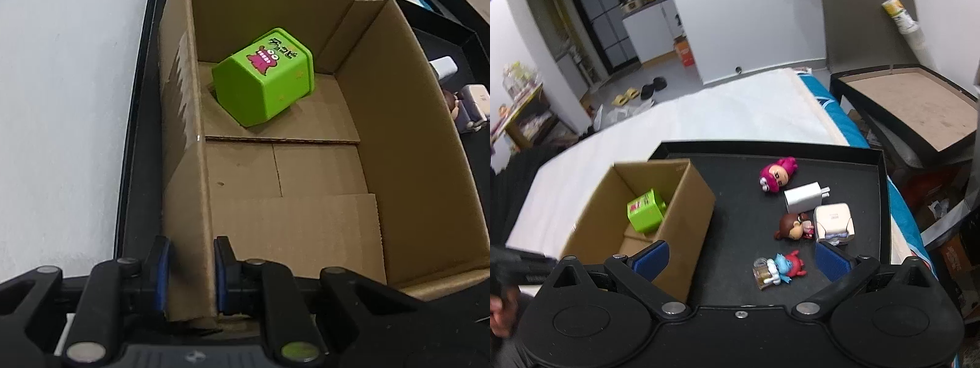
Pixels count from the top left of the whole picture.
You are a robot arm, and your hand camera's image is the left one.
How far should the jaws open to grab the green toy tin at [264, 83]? 4.8 centimetres
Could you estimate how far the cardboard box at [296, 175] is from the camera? 24.5 centimetres
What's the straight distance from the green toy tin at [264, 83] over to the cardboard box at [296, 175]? 7.0 centimetres
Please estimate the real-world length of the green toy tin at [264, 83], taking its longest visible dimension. 7.0 centimetres
